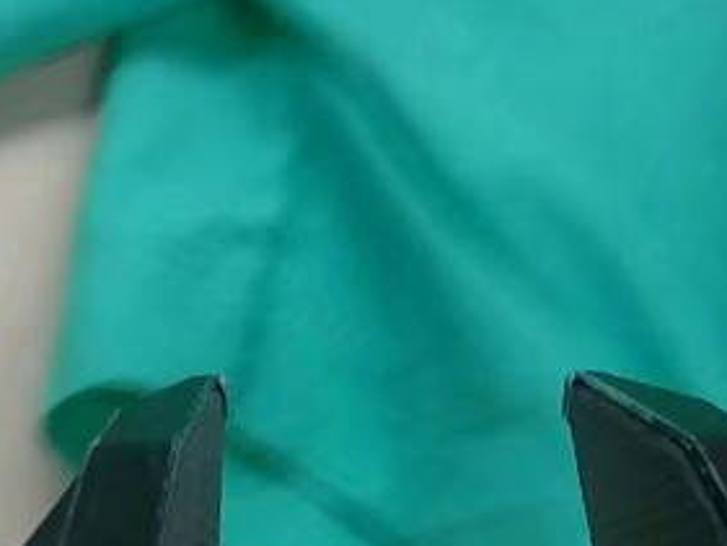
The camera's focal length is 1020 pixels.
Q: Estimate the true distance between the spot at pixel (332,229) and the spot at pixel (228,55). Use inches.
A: It comes to 1.5 inches.
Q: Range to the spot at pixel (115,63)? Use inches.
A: 7.4 inches, roughly.
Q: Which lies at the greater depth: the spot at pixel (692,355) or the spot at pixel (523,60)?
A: The spot at pixel (523,60) is farther.
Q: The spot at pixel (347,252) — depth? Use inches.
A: Maybe 6.5 inches.
